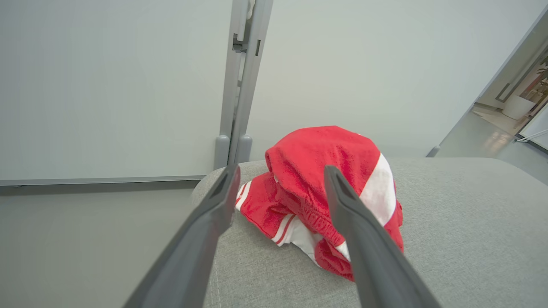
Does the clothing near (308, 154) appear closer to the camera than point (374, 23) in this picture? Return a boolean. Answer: True
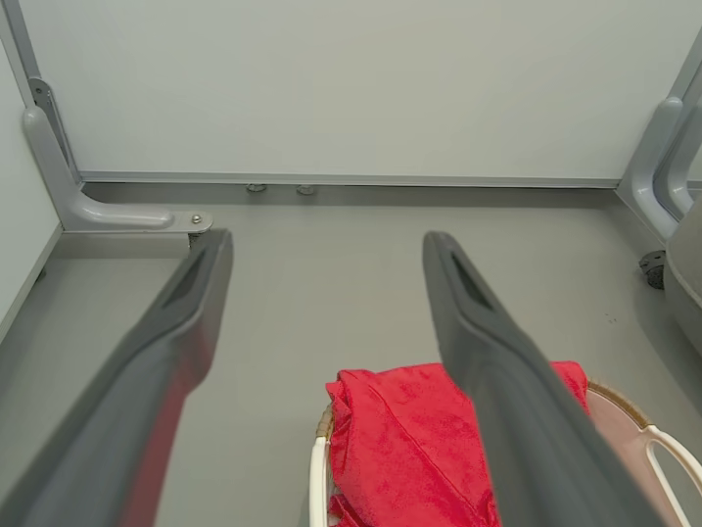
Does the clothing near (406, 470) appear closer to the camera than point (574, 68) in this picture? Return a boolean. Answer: True
